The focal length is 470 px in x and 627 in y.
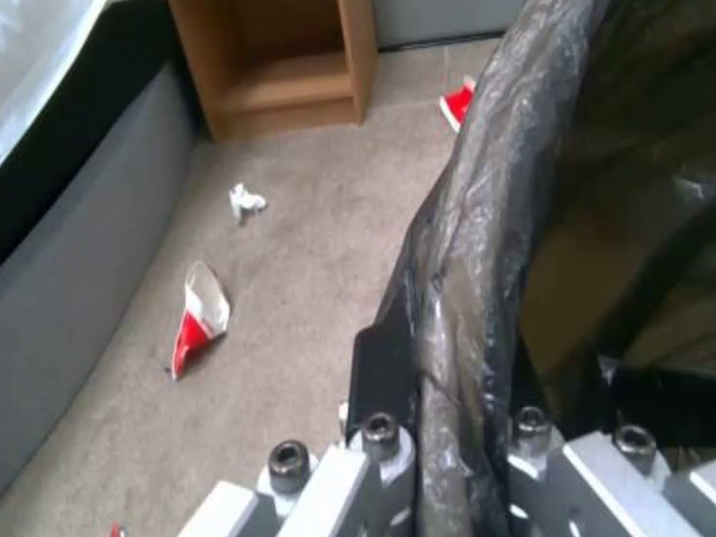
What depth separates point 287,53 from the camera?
1405mm

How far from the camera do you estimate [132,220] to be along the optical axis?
3.210 feet

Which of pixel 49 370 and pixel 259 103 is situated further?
pixel 259 103

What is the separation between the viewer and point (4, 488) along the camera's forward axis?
29.27 inches

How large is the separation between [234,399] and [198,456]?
0.273ft

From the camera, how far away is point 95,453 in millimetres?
752

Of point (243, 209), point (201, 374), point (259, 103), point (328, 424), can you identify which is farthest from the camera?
point (259, 103)

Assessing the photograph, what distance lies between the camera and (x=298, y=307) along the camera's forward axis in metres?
0.851

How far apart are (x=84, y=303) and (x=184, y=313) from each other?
16.4 centimetres

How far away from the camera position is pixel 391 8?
1385 millimetres

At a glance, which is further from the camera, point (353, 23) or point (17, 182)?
point (353, 23)

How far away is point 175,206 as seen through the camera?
1128 millimetres

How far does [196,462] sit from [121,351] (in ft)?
0.917

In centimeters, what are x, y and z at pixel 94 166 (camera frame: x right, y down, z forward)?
(-48.1, -13.9, 90.6)

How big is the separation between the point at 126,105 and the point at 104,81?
0.067 m

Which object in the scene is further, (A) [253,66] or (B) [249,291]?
(A) [253,66]

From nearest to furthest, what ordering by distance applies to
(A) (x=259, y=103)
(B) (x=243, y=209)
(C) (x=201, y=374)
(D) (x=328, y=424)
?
(D) (x=328, y=424), (C) (x=201, y=374), (B) (x=243, y=209), (A) (x=259, y=103)

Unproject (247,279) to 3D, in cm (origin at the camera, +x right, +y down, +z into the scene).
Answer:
(-21.0, 1.7, 93.1)

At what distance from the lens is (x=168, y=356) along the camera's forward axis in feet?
2.777

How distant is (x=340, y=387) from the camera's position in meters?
0.730

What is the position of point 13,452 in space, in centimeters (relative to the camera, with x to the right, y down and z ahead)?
(-53.0, 21.4, 75.3)

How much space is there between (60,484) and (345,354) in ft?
1.482

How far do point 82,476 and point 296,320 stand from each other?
0.367 meters
